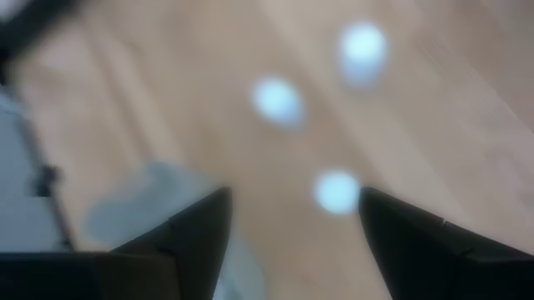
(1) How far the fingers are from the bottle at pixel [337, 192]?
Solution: About 14.7 cm
